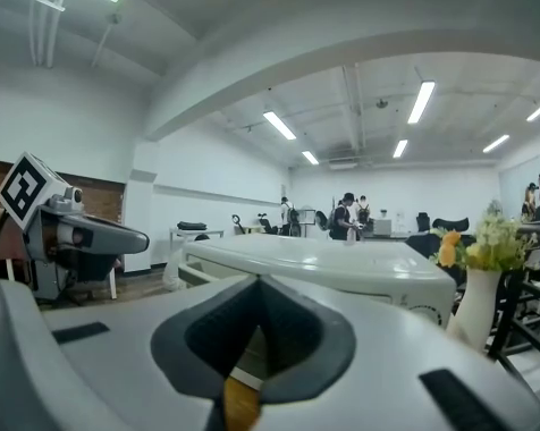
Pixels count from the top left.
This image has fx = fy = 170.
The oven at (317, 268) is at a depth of 20.8 centimetres.
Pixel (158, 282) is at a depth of 216.6 centimetres.
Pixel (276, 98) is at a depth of 288.1 centimetres.
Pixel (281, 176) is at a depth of 589.5 centimetres.
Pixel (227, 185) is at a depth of 382.0 centimetres.
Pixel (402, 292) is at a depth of 14.7 centimetres.
